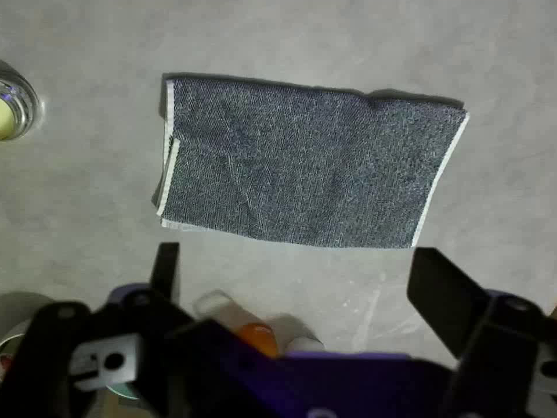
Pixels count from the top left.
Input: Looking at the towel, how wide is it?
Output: I'd estimate 9.6 inches.
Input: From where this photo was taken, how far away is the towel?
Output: That's 24.0 inches.
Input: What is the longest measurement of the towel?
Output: 16.4 inches end to end.
